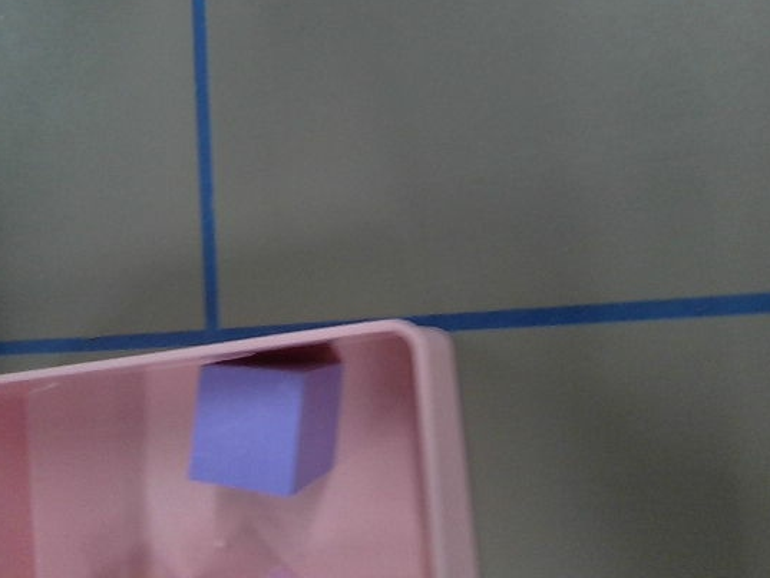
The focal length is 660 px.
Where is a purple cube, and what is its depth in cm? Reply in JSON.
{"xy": [265, 423], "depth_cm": 33.9}
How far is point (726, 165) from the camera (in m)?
0.334
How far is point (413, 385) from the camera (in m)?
0.375
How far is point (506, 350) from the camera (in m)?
0.363
